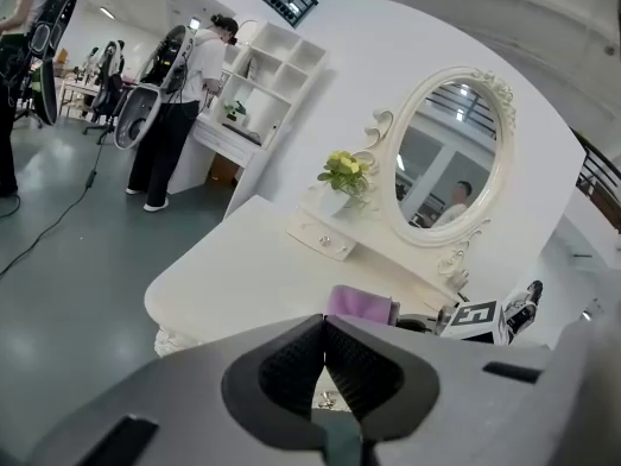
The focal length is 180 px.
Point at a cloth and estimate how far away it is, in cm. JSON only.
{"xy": [360, 304], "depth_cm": 27.5}
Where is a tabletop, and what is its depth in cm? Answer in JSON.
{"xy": [247, 274], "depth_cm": 25.8}
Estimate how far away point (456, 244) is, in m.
0.615
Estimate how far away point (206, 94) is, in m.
1.036
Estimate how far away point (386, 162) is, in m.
0.478
